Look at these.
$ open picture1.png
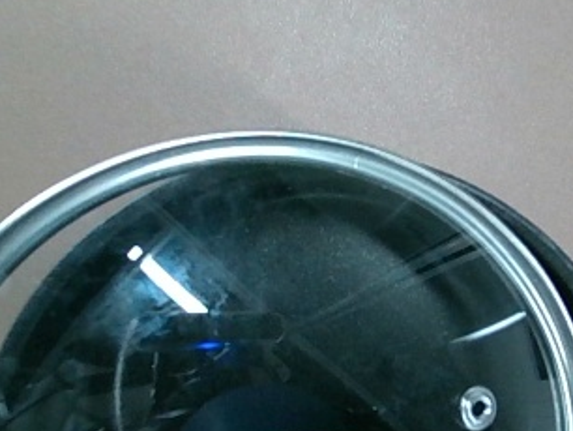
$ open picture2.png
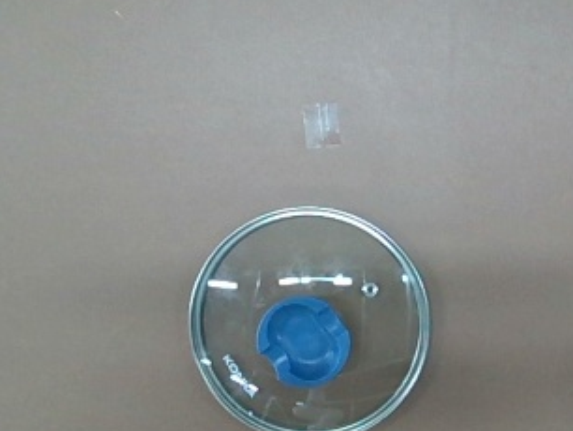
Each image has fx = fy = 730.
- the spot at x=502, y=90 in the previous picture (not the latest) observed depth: 255 mm
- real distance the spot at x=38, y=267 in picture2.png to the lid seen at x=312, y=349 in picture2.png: 214 mm
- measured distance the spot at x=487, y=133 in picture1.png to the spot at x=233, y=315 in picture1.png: 116 mm
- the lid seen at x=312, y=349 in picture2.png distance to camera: 470 mm
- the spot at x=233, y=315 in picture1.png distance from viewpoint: 205 mm
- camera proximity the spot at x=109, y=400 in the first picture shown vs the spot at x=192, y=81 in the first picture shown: The spot at x=109, y=400 in the first picture shown
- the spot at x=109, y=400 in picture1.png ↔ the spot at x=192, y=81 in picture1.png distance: 119 mm
